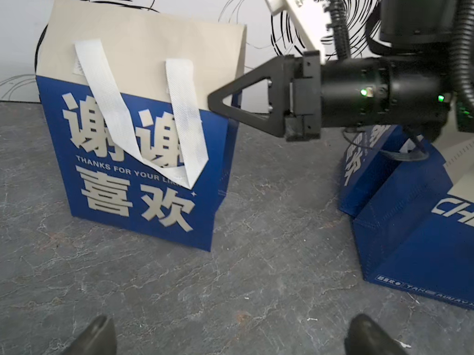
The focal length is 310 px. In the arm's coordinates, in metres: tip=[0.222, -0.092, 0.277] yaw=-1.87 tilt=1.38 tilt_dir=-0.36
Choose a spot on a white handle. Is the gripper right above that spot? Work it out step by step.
White handle: pixel (125, 123)
Spot straight below the gripper: below the picture
Gap right in the picture: about -0.080 m
Gap up in the picture: about 0.220 m
Picture right, in the arm's axes = (cos(yaw), sin(yaw)) = (cos(-1.87), sin(-1.87)) = (-0.295, -0.956)
Picture up, in the arm's axes = (-sin(yaw), cos(yaw)) = (0.956, -0.295)
Move = gap right * picture right + gap up * picture up = -0.080 * (-0.295, -0.956) + 0.220 * (0.956, -0.295) = (0.234, 0.012) m
Goal = tip + move = (0.222, -0.092) + (0.234, 0.012) = (0.456, -0.080) m
Length of the move = sqrt(0.234^2 + 0.012^2) = 0.234 m
Lined up (within 0.02 m)? 0.234 >= 0.02, so no
